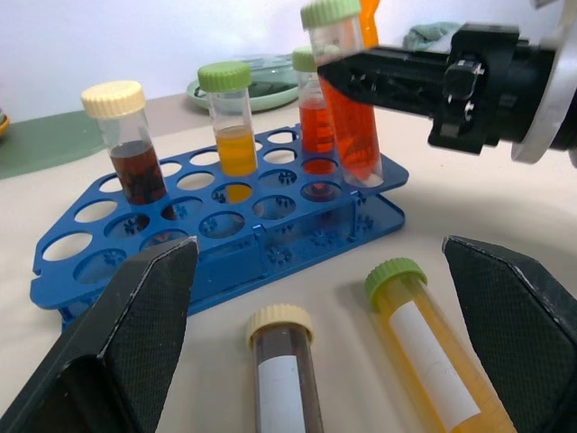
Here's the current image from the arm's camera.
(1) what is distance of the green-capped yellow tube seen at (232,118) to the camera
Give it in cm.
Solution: Roughly 24.0 centimeters.
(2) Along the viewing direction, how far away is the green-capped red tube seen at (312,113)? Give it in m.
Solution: Roughly 0.270 meters.
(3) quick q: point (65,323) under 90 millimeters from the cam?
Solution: Nope.
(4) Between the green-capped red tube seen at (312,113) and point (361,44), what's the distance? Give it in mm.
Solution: Roughly 82 millimeters.
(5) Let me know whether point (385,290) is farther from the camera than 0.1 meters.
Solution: Yep.
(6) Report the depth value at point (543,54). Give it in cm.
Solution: Roughly 16.0 centimeters.
